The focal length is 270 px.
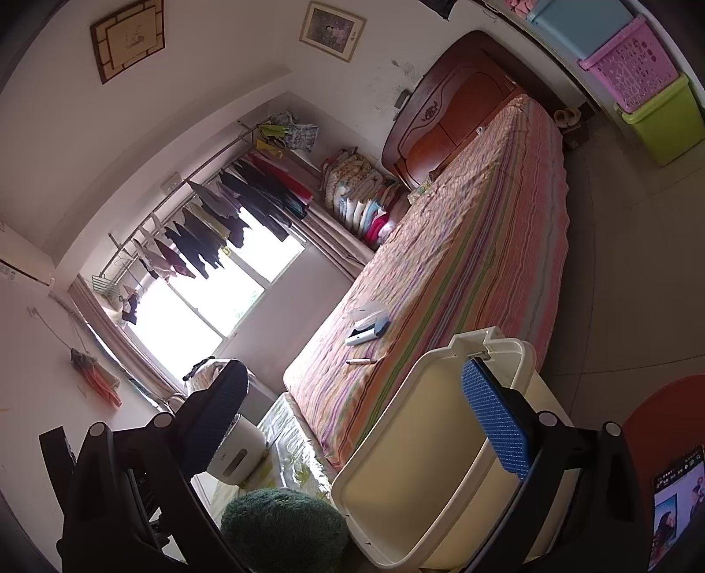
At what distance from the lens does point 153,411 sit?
1.303 metres

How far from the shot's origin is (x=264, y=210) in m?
2.541

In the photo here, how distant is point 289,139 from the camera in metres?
2.534

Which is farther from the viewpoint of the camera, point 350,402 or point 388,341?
point 388,341

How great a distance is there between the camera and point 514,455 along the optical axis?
0.059 m

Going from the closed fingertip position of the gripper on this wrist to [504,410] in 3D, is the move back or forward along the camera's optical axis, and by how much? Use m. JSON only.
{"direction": "back", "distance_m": 0.058}

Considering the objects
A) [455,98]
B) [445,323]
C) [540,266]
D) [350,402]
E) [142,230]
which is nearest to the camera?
[350,402]

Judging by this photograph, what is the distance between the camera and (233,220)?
90.68 inches

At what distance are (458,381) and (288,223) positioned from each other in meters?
2.646

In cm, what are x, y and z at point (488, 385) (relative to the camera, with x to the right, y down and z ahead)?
(4.8, 3.5, 8.5)

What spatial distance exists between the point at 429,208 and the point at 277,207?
1831mm

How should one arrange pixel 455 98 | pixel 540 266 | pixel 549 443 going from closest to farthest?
pixel 549 443 < pixel 540 266 < pixel 455 98

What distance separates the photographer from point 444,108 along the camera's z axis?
65.37 inches

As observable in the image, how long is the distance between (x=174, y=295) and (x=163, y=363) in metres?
0.768

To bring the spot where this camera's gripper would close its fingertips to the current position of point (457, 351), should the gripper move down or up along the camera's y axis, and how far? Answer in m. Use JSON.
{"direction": "down", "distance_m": 0.031}

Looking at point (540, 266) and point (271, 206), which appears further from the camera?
point (271, 206)

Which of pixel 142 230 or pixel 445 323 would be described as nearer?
pixel 445 323

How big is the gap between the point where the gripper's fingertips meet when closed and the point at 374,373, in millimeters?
324

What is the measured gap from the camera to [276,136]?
243.6 cm

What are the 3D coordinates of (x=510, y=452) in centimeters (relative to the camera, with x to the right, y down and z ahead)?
(4.8, 5.0, 6.2)

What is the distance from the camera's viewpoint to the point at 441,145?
1907 mm

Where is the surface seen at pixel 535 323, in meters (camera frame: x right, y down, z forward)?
(0.427, 0.081, 0.534)

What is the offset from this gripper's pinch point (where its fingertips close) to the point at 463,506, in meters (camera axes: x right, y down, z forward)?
(0.067, 0.099, -0.012)

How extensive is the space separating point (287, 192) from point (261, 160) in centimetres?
51.0

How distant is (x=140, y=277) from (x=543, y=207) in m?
3.063

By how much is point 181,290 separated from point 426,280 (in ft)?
9.635

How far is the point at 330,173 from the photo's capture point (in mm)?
2669
